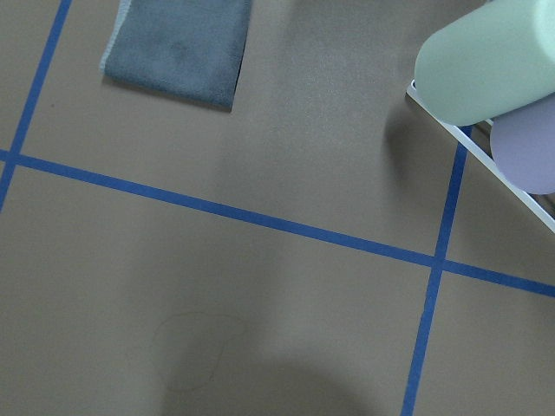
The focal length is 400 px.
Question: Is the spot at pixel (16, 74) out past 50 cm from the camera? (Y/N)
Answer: N.

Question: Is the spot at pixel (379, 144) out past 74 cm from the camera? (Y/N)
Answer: N.

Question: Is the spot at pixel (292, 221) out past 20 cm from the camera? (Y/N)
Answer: Y.

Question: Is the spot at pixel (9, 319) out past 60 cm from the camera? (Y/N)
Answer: N.

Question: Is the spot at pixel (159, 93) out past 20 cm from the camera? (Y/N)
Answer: Y.

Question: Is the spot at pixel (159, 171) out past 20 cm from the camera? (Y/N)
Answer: Y.

